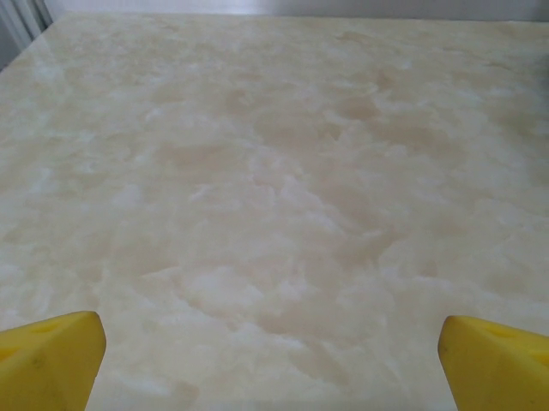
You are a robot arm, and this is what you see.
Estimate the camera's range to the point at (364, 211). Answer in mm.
About 223 mm.
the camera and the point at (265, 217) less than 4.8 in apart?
Nope.
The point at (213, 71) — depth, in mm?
About 337 mm.
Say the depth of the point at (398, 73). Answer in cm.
About 33.6 cm.
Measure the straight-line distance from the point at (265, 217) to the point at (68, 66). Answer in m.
About 0.285 m.
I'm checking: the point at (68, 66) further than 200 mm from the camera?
Yep.
